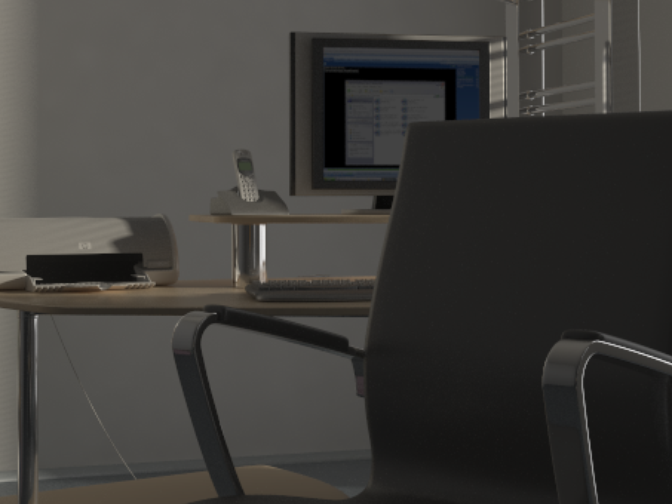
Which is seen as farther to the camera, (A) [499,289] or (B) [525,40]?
(B) [525,40]

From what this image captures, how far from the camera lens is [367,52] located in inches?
118

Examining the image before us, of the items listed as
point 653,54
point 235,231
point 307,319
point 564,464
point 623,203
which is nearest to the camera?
point 564,464

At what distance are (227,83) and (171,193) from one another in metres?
0.43

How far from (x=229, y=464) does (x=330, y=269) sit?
9.73 ft

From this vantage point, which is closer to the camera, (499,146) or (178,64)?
(499,146)

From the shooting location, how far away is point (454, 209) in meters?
1.93

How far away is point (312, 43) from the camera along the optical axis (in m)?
2.98

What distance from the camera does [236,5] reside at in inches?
179

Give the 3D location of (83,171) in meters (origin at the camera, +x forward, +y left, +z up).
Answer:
(4.41, 0.85, 0.27)

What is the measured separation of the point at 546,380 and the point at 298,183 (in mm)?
1669

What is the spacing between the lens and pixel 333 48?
118 inches

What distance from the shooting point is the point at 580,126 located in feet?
6.05

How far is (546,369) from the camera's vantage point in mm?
1377

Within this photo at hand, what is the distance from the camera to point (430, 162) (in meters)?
1.98

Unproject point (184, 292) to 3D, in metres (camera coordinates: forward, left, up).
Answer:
(2.74, 0.31, -0.08)

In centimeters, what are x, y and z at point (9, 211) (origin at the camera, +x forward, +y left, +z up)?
(434, 108, 14)

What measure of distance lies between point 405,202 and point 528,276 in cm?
26

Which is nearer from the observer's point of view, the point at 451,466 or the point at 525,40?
the point at 451,466

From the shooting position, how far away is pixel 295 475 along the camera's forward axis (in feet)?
10.2

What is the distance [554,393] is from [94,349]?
325 cm

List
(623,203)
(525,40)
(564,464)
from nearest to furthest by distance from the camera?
(564,464)
(623,203)
(525,40)

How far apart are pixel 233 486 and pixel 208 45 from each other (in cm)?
298
